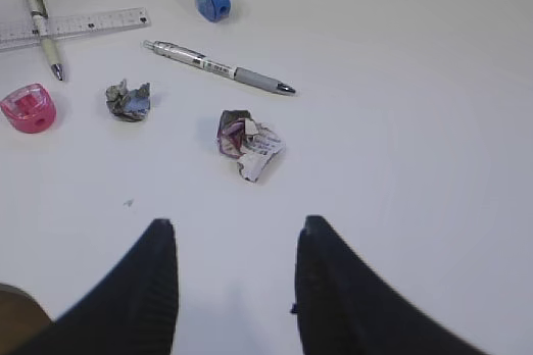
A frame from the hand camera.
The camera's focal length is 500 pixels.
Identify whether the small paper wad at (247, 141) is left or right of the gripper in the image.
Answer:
Right
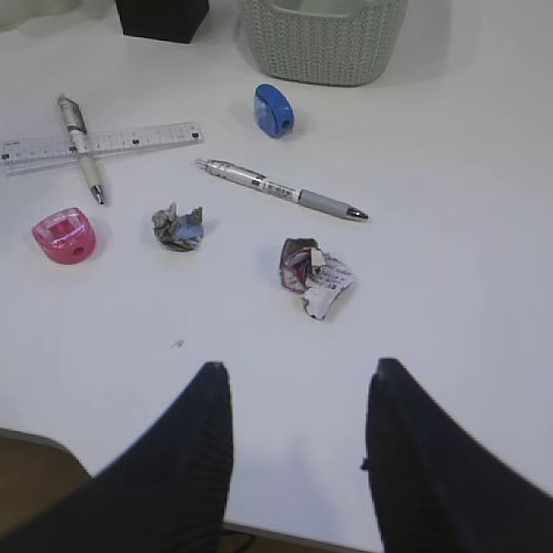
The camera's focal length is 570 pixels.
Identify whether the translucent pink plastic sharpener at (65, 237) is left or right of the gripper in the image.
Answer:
Left
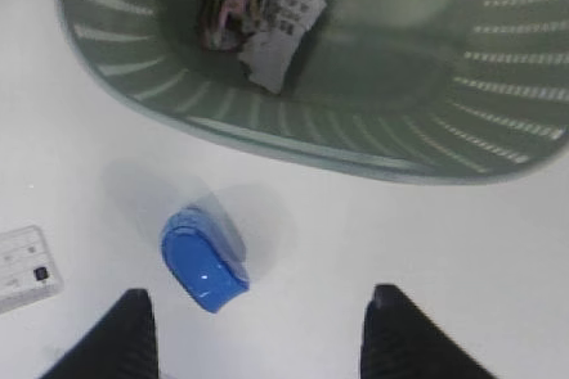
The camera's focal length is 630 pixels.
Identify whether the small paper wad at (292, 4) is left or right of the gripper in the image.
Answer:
Right
